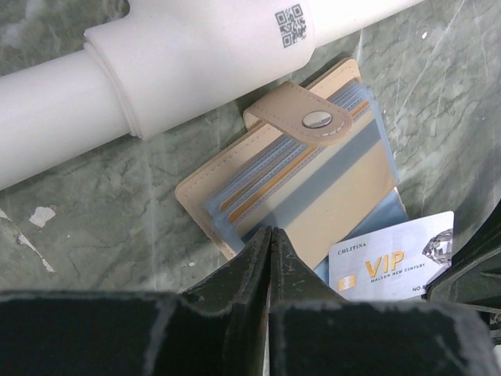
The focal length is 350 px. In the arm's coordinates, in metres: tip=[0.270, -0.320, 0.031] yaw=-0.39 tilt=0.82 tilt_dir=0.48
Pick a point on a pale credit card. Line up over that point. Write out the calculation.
Pale credit card: at (388, 262)
Spot straight below the gripper: (250, 220)
Gap right in the image ≈ 0.082 m
Gap up in the image ≈ -0.038 m
Image right, in the arm's axes = (cos(yaw), sin(yaw)) = (cos(-0.39), sin(-0.39)) = (0.925, -0.380)
Image up, in the arm's axes = (-sin(yaw), cos(yaw)) = (0.380, 0.925)
Move = gap right * image right + gap up * image up = 0.082 * (0.925, -0.380) + (-0.038) * (0.380, 0.925) = (0.061, -0.066) m
Target = tip + move = (0.270, -0.320) + (0.061, -0.066) = (0.331, -0.386) m
Length of the move = sqrt(0.061^2 + (-0.066)^2) = 0.090 m
Lined up before moving (within 0.02 m)? 0.090 >= 0.02, so no
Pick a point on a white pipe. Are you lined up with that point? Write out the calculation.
White pipe: at (177, 59)
Spot straight below the gripper: (250, 220)
Gap right in the image ≈ -0.040 m
Gap up in the image ≈ 0.068 m
Image right, in the arm's axes = (cos(yaw), sin(yaw)) = (cos(-0.39), sin(-0.39)) = (0.925, -0.380)
Image up, in the arm's axes = (-sin(yaw), cos(yaw)) = (0.380, 0.925)
Move = gap right * image right + gap up * image up = -0.040 * (0.925, -0.380) + 0.068 * (0.380, 0.925) = (-0.011, 0.078) m
Target = tip + move = (0.270, -0.320) + (-0.011, 0.078) = (0.259, -0.242) m
Length of the move = sqrt((-0.011)^2 + 0.078^2) = 0.079 m
Lined up (within 0.02 m)? 0.079 >= 0.02, so no
